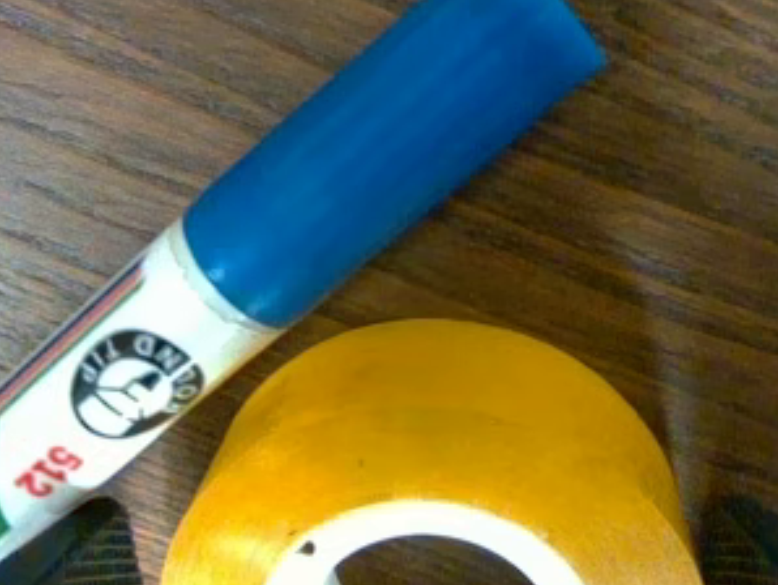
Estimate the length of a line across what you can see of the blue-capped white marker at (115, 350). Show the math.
Actual span ≈ 1.4 cm
Edge pixels: (81, 310), (174, 419)
Span in the image = √((174 − 81)² + (419 − 310)²) = 143 px
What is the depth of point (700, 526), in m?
0.098
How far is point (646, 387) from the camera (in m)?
0.092
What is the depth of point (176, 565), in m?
0.081
